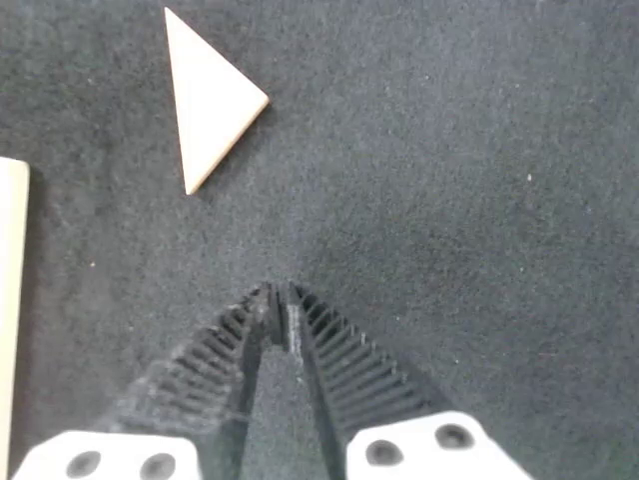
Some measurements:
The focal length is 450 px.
**Less than 0.16 meters between the lens and point (x=424, y=437)? Reply YES or NO.**
YES.

**Between point (x=335, y=269) and point (x=424, y=437), how far is it? Report lengths in m. Roughly is fine.**
0.07 meters.

**Camera distance of point (x=214, y=167)? Report lengths in m. Roughly is fine.**
0.13 meters.

